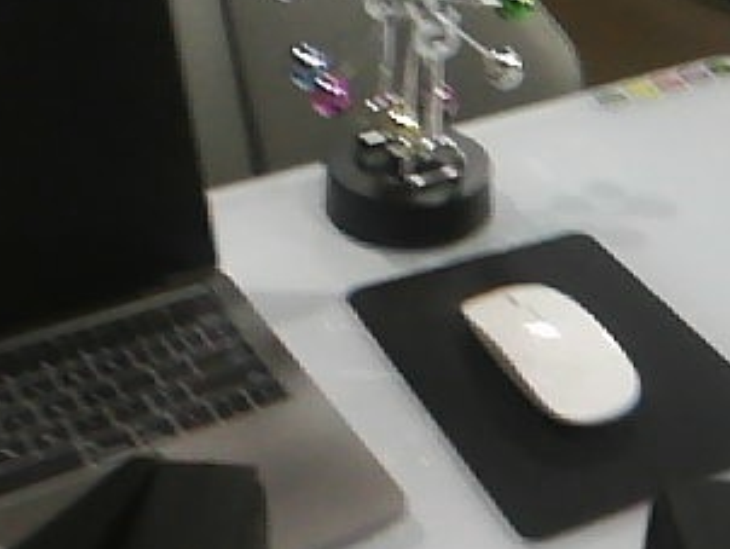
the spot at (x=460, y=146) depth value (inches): 28.3
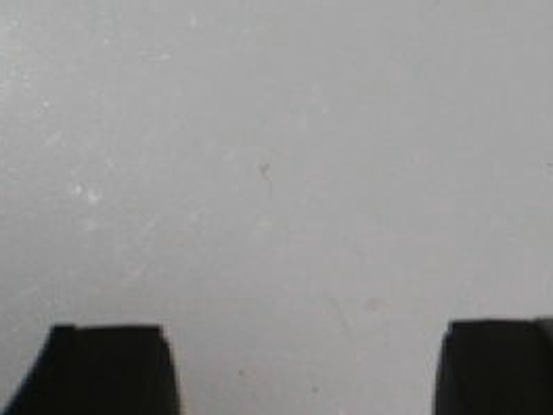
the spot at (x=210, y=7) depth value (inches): 16.0
